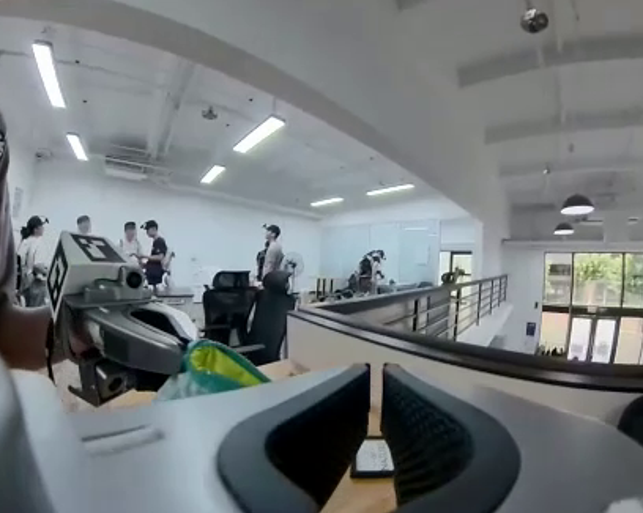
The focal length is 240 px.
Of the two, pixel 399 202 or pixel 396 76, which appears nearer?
pixel 396 76

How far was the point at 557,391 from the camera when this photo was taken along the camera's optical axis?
354mm

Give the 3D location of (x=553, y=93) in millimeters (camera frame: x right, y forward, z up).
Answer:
(3038, 1878, 2313)

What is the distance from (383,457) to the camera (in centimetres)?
51.3

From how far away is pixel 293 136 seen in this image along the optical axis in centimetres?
455.5

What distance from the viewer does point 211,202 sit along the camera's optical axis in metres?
6.49

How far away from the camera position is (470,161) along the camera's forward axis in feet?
9.72

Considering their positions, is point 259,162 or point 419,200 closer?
point 419,200

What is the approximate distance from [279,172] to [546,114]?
6269 millimetres

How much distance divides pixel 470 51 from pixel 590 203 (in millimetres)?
2701

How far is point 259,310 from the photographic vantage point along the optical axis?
1965 millimetres

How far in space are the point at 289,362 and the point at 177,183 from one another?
20.736ft

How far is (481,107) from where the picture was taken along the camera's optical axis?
2.73 meters

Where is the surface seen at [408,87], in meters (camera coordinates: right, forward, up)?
(0.717, 1.765, 1.536)

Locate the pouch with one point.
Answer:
(224,367)

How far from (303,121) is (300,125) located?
118 millimetres

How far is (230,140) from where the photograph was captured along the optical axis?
4.88m

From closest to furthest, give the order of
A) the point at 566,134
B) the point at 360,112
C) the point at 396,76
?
the point at 360,112 < the point at 396,76 < the point at 566,134
